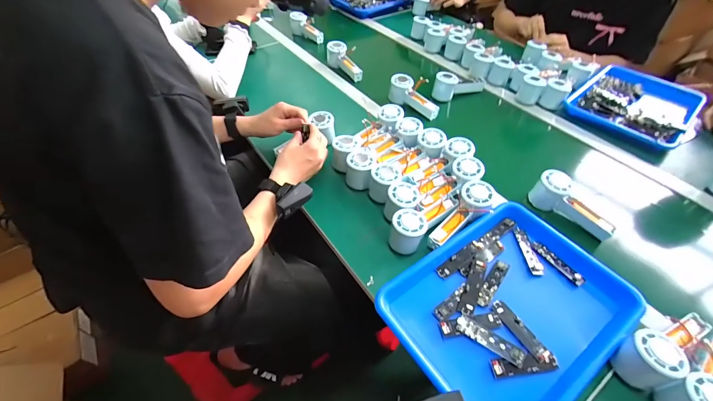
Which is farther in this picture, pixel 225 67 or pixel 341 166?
pixel 225 67

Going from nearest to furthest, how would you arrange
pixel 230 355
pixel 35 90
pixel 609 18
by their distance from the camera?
pixel 35 90 → pixel 230 355 → pixel 609 18

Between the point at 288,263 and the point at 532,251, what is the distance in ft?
1.498

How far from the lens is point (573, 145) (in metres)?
0.873

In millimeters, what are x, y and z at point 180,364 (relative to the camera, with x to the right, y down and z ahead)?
(-414, 385, 757)

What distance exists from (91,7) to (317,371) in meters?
0.988

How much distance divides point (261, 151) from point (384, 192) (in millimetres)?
345

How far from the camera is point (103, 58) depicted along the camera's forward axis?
0.254 m

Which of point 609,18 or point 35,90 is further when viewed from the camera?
point 609,18

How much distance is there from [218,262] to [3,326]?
1.295 metres

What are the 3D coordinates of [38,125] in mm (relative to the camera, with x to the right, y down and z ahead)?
(-258, -61, 262)

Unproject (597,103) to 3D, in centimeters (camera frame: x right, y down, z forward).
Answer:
(63.6, -25.7, 85.2)

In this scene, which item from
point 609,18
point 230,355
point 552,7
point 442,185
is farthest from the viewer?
point 552,7

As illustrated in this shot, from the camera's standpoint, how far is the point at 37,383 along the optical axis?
0.784 metres

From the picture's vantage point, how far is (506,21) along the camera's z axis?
4.379 feet

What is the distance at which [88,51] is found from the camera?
251 mm

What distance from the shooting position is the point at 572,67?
0.927 metres

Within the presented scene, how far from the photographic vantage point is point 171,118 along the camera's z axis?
0.280m

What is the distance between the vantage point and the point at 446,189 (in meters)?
0.615

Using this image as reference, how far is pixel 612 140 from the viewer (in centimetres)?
77.9

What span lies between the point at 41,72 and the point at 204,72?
0.615 meters

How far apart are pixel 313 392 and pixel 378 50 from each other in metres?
1.261

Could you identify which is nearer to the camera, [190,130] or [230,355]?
[190,130]
